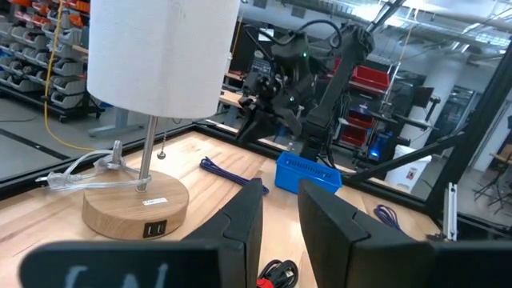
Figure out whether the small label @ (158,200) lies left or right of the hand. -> From what I can see, left.
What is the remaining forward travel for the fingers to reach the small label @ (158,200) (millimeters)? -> 220 millimeters along the approach axis.
